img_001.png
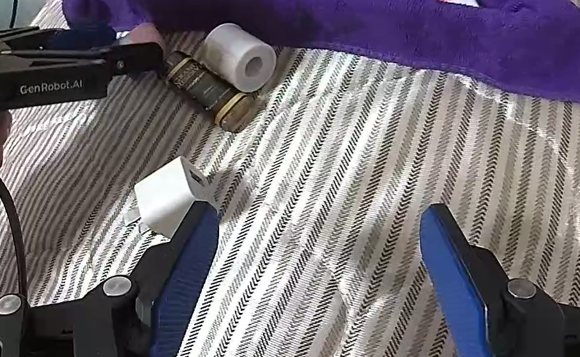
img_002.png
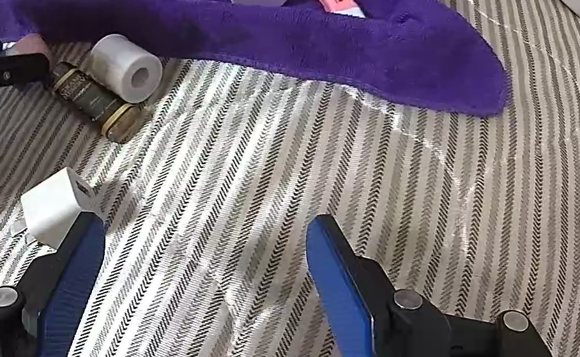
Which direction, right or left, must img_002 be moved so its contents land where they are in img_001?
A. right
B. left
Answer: A
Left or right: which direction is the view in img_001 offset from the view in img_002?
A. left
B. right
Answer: A
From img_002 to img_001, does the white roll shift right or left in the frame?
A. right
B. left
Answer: A
